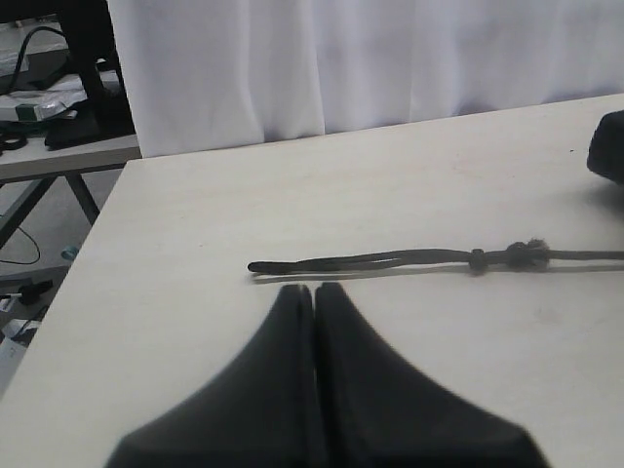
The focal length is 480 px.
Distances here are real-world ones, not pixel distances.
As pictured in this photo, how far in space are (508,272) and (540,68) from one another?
38.2 cm

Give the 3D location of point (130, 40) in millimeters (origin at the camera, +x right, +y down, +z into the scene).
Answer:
(-222, -212, 599)

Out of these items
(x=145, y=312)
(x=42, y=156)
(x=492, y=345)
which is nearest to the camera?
(x=492, y=345)

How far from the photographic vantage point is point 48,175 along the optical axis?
749 mm

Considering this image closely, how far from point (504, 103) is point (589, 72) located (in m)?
0.117

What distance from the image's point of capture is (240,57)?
61.3cm

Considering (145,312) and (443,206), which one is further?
(443,206)

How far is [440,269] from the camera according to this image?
412mm

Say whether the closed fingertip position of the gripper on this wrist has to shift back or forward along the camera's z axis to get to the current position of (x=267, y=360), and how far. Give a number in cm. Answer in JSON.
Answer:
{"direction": "back", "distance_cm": 4.0}

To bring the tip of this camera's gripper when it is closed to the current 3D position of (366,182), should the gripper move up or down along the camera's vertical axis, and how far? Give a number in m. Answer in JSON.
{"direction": "up", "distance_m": 0.066}

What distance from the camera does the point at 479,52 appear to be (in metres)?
0.635

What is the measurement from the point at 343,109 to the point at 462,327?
38.4cm

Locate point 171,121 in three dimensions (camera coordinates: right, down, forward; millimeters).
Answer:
(-189, -124, 656)

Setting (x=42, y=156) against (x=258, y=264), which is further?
(x=42, y=156)

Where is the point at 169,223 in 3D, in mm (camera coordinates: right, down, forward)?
(-153, 12, 521)

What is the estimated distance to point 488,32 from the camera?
2.042ft

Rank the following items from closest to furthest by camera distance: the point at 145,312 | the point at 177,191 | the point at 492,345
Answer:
the point at 492,345, the point at 145,312, the point at 177,191

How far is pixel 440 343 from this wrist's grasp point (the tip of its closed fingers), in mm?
251

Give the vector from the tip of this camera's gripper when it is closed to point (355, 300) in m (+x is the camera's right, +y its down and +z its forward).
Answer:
(0.035, 0.040, 0.271)

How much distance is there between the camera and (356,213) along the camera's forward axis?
0.499m

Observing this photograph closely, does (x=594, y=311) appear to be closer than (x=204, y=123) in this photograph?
Yes

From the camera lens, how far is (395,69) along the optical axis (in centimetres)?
63.5

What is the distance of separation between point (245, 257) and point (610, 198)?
36.0 centimetres

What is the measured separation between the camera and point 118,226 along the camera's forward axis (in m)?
0.529

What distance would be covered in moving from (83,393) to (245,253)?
178 millimetres

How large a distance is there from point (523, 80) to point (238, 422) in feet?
2.305

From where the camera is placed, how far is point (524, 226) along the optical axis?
451 mm
